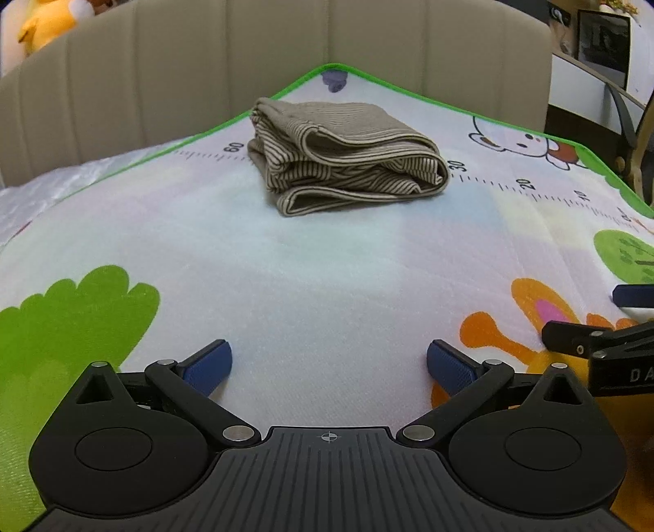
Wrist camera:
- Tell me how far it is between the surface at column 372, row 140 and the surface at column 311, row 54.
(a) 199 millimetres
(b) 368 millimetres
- b
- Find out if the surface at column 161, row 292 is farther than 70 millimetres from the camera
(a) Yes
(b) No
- a
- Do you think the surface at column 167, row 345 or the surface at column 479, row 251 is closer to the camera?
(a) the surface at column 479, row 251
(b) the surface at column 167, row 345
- b
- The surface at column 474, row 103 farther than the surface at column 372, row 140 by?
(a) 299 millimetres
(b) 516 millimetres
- a
